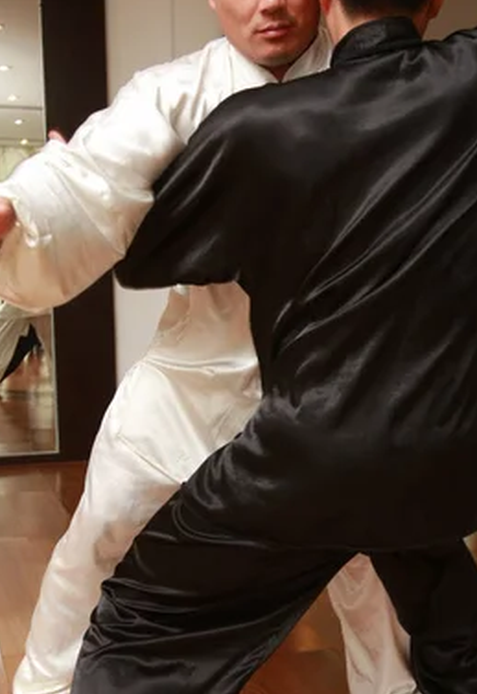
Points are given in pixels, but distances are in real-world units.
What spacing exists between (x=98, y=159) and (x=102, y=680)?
73 centimetres

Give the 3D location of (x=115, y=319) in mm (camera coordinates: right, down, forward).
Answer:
(-609, -134, 4968)

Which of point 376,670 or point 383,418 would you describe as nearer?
point 383,418

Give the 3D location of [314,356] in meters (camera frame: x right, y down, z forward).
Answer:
(0.10, 0.01, 1.29)

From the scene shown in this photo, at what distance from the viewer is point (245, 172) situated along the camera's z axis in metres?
1.25

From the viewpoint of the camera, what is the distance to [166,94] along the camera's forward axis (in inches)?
58.2

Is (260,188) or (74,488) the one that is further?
(74,488)

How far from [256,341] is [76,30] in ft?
12.4

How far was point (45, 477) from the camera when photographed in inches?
178

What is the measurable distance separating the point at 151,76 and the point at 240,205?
356mm

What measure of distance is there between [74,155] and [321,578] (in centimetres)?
69

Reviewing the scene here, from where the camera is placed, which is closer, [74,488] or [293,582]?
[293,582]

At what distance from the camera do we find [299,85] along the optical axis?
1.25 meters

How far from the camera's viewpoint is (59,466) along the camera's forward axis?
4819 millimetres

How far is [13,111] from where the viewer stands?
4752 millimetres

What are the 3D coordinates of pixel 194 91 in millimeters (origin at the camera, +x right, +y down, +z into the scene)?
(-64, -376, 1500)

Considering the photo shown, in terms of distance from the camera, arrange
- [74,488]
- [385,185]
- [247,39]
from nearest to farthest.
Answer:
[385,185]
[247,39]
[74,488]

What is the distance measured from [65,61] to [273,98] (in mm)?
3820

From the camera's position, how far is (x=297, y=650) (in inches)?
91.4

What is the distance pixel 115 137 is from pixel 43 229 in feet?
0.56

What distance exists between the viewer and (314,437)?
1284 millimetres

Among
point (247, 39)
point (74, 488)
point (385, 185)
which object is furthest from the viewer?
point (74, 488)

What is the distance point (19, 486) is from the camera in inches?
170
